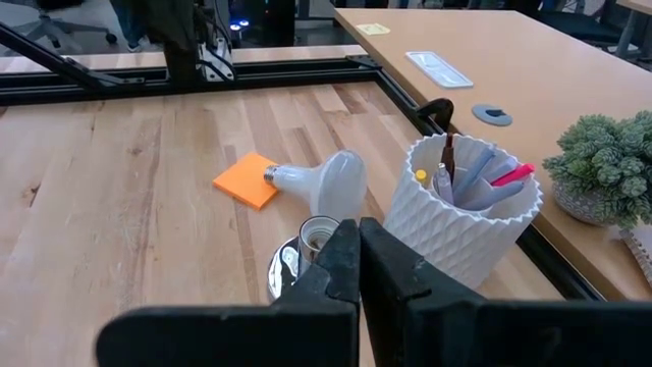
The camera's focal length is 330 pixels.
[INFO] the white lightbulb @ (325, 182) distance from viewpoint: 33.0 centimetres.
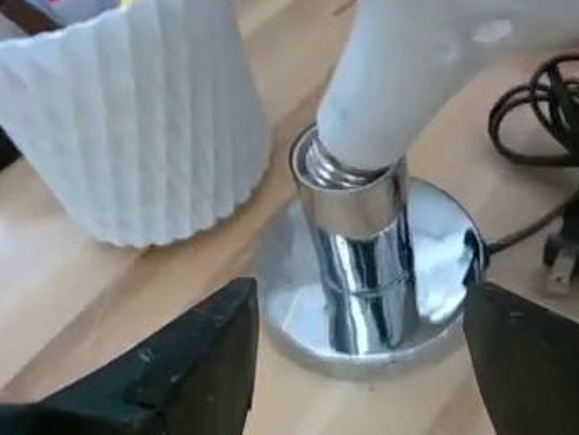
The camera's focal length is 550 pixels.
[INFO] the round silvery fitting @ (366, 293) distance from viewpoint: 21.2 centimetres.
